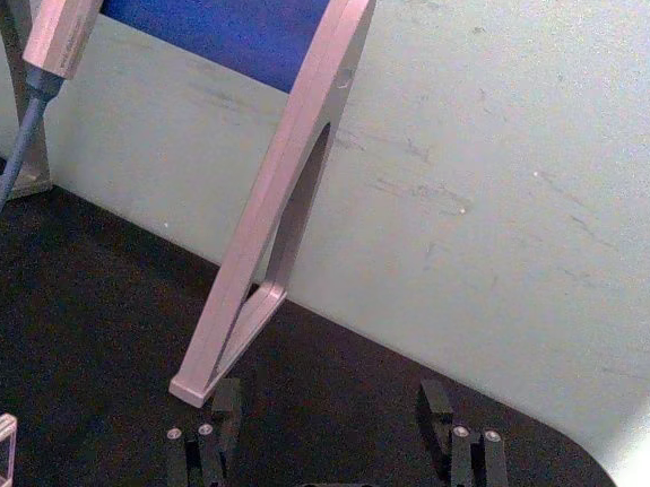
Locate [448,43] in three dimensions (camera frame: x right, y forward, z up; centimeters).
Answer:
(9.5, 34.9, 15.5)

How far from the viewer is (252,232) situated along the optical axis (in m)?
0.270

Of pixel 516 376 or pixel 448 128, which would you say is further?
pixel 516 376

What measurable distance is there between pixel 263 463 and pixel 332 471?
4.7 cm

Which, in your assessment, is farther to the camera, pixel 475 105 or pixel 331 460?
pixel 475 105

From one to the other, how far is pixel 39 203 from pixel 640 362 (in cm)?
58.1

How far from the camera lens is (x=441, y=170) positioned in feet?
1.250

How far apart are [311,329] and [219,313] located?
0.153 meters

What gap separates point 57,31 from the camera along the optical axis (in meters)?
0.254

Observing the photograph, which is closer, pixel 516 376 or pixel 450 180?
pixel 450 180

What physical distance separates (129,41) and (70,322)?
269 mm

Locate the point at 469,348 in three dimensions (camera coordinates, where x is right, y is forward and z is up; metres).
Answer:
(0.137, 0.425, -0.100)

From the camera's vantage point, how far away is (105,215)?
1.510ft

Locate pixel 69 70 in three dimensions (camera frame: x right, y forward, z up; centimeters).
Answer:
(-15.8, 27.0, 10.7)

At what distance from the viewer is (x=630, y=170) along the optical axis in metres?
0.348

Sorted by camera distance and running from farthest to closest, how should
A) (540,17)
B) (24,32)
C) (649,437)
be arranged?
(649,437)
(24,32)
(540,17)

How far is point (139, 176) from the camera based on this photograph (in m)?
0.457

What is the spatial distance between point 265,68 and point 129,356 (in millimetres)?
215

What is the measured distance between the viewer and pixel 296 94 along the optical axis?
10.02 inches

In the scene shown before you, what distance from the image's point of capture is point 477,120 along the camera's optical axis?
0.362 meters

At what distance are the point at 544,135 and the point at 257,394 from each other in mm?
296

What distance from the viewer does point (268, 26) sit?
26.0 cm

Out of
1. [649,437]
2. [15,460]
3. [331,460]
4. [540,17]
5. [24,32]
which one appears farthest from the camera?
[649,437]
